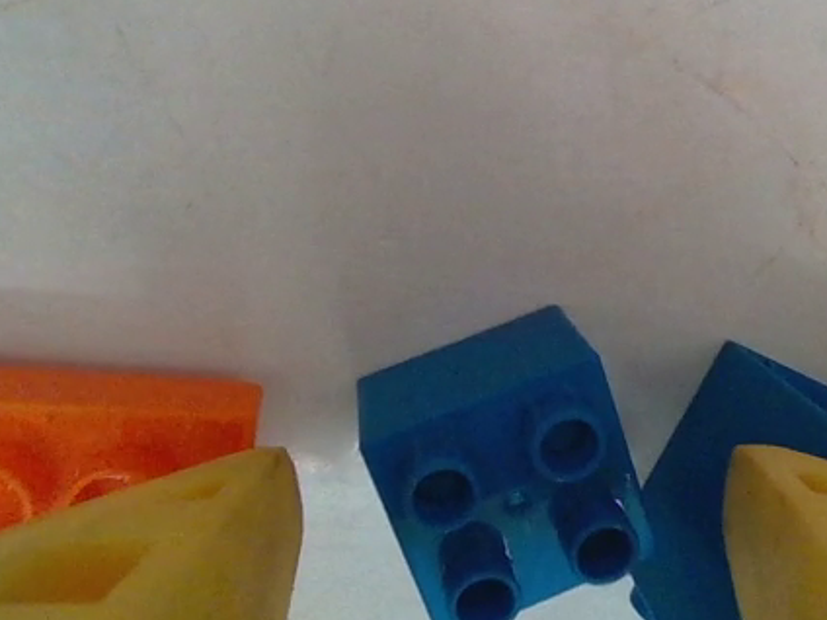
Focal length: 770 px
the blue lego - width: 3.2cm
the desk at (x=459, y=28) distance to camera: 10.3cm
